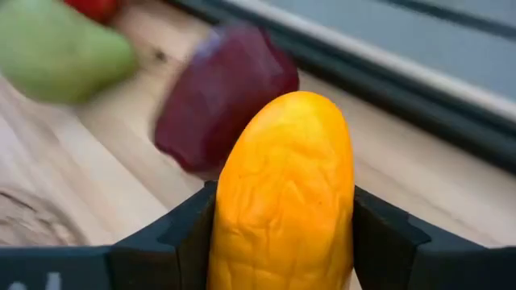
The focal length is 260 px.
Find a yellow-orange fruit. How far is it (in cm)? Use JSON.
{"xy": [282, 245], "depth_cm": 7.4}
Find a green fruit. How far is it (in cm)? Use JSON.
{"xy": [67, 56], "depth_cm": 18.6}
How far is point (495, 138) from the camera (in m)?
0.127
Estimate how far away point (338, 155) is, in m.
0.085
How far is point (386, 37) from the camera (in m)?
0.178
